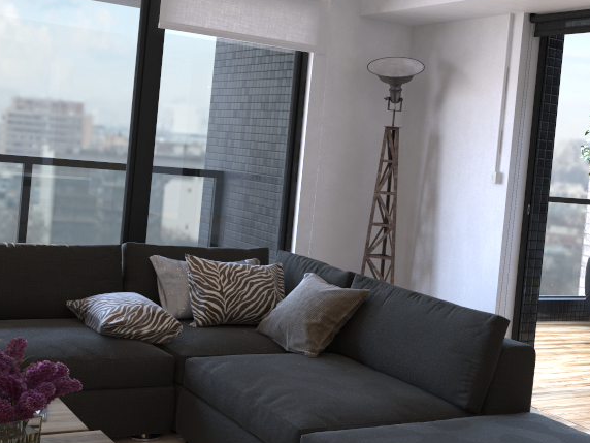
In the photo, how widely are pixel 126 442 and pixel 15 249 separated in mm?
1044

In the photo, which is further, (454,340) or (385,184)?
(385,184)

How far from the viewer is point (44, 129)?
4.67 metres

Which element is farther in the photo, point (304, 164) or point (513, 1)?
point (304, 164)

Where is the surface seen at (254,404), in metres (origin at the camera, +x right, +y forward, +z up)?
(-0.14, 3.20, -0.63)

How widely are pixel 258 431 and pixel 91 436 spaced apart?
677 millimetres

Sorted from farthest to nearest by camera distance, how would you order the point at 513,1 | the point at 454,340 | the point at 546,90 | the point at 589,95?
the point at 589,95 → the point at 546,90 → the point at 513,1 → the point at 454,340

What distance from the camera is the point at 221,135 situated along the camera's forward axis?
16.9 ft

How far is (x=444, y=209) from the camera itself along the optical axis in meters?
5.27

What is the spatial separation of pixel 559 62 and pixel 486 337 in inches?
86.7

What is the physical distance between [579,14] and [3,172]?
2.97 metres

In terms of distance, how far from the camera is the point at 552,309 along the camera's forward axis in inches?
308

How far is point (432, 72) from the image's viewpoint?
5.40 meters

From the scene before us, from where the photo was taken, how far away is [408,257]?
18.2ft

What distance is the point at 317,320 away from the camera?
3872mm

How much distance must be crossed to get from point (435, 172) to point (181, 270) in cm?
177

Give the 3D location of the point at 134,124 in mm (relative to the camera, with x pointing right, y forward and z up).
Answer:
(-853, 4876, 517)

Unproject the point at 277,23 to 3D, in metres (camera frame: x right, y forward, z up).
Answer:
(-0.10, 5.14, 1.12)

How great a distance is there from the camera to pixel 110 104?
15.8ft

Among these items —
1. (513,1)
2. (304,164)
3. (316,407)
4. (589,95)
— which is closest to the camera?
(316,407)

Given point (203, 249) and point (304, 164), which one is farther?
point (304, 164)

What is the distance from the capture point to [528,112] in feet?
15.8

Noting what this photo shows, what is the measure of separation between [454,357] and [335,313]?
683mm
